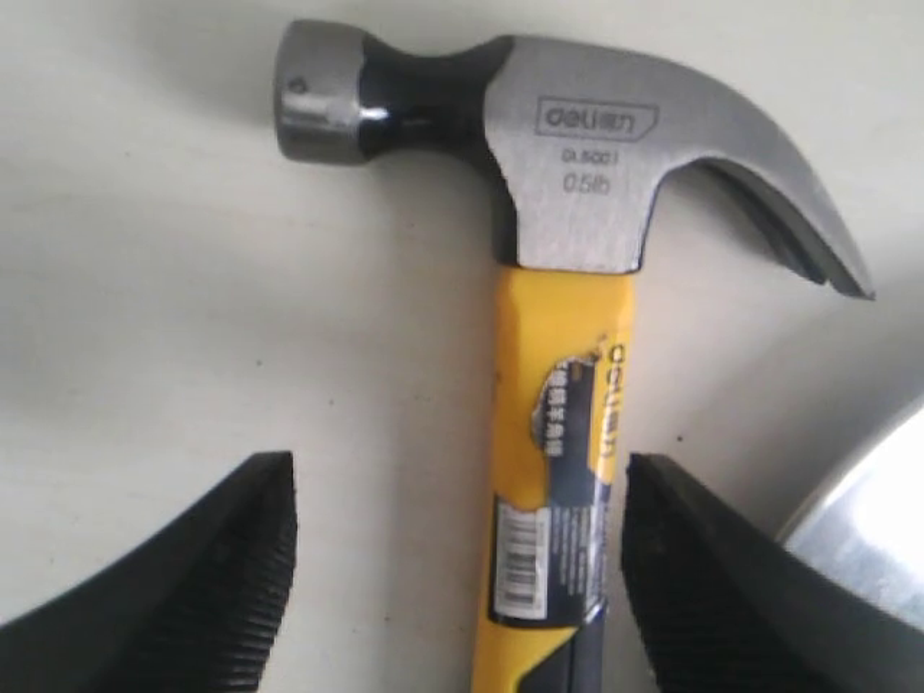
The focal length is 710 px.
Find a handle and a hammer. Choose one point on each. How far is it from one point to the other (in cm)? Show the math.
Handle: at (563, 321), depth ≈ 12.6 cm
Hammer: at (572, 130), depth ≈ 11.6 cm
Gap in the image plane ≈ 3.1 cm
Depth gap = 12.6 − 11.6 = 1.0 cm
Total distance = √(gap in the image plane² + depth gap²) = √(3.1² + 1.0²) = 3.3 cm
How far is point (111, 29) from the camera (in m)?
0.13
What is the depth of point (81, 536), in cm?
14.7
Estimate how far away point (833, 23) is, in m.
0.14
